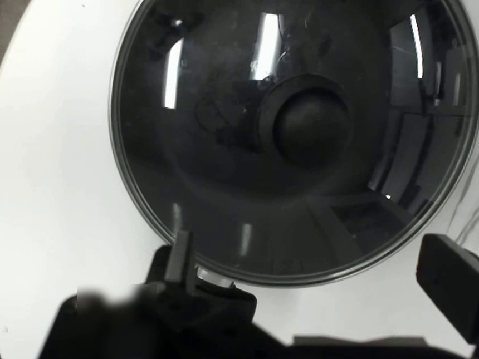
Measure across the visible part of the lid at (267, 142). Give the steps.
Real size ≈ 23.6 cm
Opposite edges: (112, 142), (472, 142)
Size in pixels = 472 - 112 = 360 px
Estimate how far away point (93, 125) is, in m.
0.39
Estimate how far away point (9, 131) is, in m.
0.39
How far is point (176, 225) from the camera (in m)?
0.30
